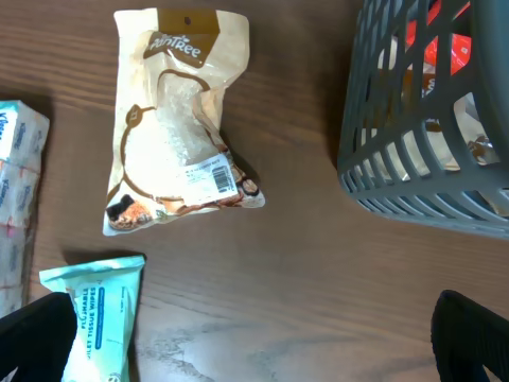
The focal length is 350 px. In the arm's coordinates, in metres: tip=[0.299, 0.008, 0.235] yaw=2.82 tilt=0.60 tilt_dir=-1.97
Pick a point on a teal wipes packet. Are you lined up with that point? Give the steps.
Teal wipes packet: at (103, 317)
Where the gripper would land if it went straight down: (222, 261)
Gap right in the picture ≈ -0.101 m
Gap up in the picture ≈ -0.045 m
Picture right, in the arm's axes = (cos(yaw), sin(yaw)) = (cos(2.82), sin(2.82)) = (-0.949, 0.316)
Picture up, in the arm's axes = (-sin(yaw), cos(yaw)) = (-0.316, -0.949)
Move = gap right · picture right + gap up · picture up = -0.101 · (-0.949, 0.316) + (-0.045) · (-0.316, -0.949) = (0.110, 0.011) m
Goal = tip + move = (0.299, 0.008) + (0.110, 0.011) = (0.409, 0.019) m
Distance to move = √(0.110² + 0.011²) = 0.111 m
Lined up (within 0.02 m)? 0.111 ≥ 0.02, so no
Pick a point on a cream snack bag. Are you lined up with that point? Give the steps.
Cream snack bag: at (174, 138)
Where the gripper would land if it went straight down: (222, 261)
Gap right in the picture ≈ -0.048 m
Gap up in the picture ≈ 0.116 m
Picture right, in the arm's axes = (cos(yaw), sin(yaw)) = (cos(2.82), sin(2.82)) = (-0.949, 0.316)
Picture up, in the arm's axes = (-sin(yaw), cos(yaw)) = (-0.316, -0.949)
Move = gap right · picture right + gap up · picture up = -0.048 · (-0.949, 0.316) + 0.116 · (-0.316, -0.949) = (0.009, -0.125) m
Goal = tip + move = (0.299, 0.008) + (0.009, -0.125) = (0.308, -0.117) m
Distance to move = √(0.009² + (-0.125)²) = 0.125 m
Lined up (within 0.02 m)? 0.125 ≥ 0.02, so no
